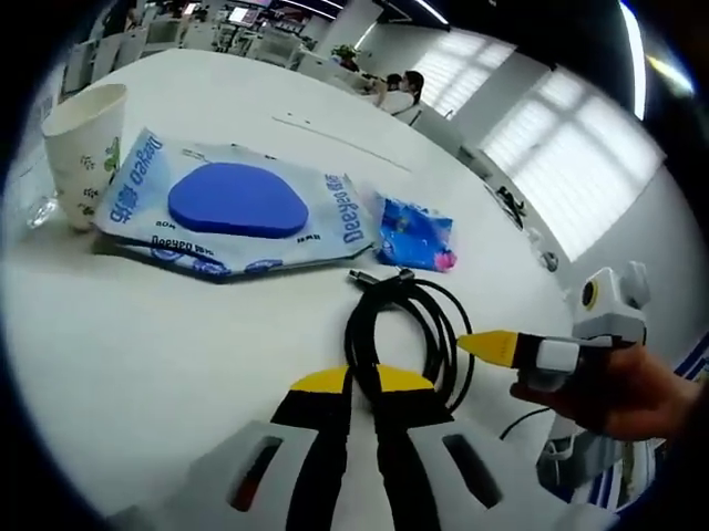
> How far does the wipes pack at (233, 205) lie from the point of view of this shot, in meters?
It's roughly 0.142 meters from the lens.
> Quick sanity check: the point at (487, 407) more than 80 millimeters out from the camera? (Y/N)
Y
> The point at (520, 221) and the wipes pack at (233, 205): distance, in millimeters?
Roughly 1669 millimeters.
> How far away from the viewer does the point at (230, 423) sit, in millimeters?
82 millimeters or so.
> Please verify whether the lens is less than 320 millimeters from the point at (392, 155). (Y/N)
N
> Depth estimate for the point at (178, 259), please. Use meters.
It's about 0.103 meters away.
